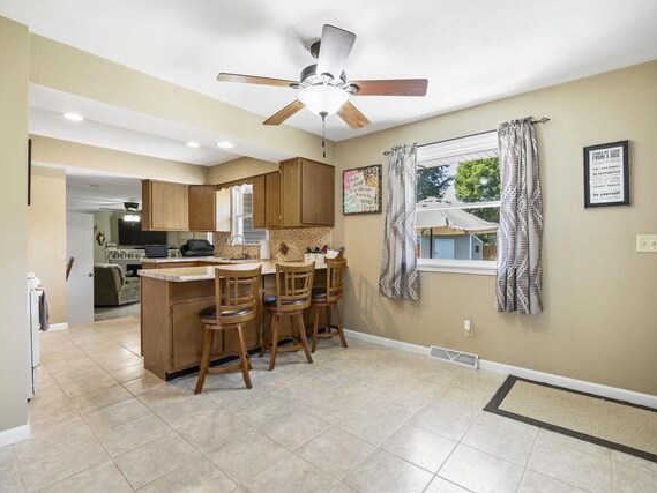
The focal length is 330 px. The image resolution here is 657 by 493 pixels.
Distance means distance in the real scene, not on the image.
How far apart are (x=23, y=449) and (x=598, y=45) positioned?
4.29m

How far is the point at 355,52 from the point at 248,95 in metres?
1.11

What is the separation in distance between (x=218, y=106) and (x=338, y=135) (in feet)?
4.90

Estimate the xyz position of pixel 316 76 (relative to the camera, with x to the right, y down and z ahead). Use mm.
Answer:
(-71, -1046, 2036)

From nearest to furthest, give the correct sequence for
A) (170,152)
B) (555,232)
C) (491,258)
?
(555,232) → (491,258) → (170,152)

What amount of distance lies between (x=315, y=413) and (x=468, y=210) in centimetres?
238

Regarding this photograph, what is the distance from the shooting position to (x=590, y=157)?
2527 mm

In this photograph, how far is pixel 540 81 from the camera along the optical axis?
2640 mm

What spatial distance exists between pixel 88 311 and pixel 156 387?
10.5ft

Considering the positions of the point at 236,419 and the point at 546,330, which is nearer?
the point at 236,419

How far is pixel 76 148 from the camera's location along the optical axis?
4392 millimetres

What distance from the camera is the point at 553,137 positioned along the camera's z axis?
271 centimetres

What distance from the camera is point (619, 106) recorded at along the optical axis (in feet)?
7.97

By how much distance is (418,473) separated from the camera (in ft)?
5.53

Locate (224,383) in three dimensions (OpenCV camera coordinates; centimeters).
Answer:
(-86, 114, 274)

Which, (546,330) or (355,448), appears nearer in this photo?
(355,448)

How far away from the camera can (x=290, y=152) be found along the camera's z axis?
3807mm

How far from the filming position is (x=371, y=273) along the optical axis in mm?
3937

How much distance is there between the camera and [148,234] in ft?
38.3

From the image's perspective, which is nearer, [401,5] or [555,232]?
[401,5]

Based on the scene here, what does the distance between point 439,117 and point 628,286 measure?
7.11 feet

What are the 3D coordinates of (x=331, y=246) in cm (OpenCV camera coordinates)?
(4, 0, 432)

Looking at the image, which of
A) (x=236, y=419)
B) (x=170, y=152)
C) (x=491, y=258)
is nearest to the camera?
(x=236, y=419)
